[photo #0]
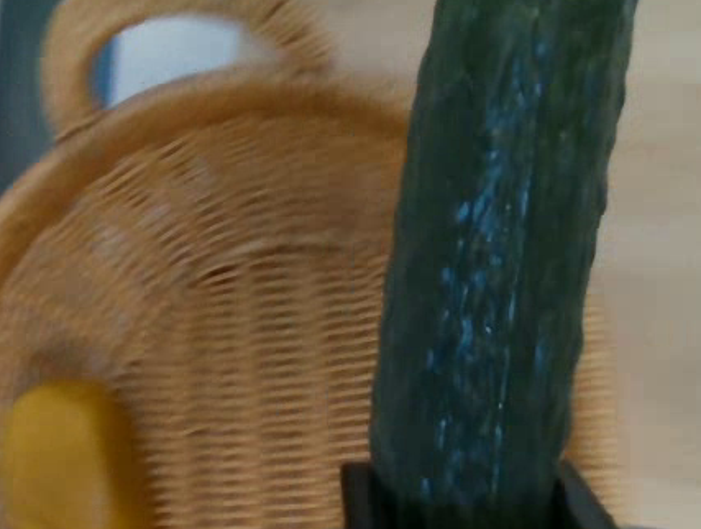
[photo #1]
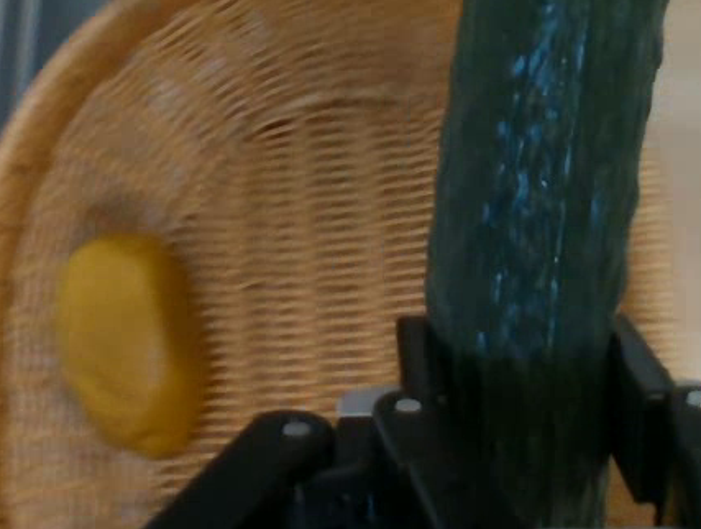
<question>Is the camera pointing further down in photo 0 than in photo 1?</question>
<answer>No</answer>
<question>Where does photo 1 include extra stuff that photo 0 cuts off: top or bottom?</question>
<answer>Bottom</answer>
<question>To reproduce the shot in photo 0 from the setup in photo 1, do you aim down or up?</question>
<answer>Up</answer>
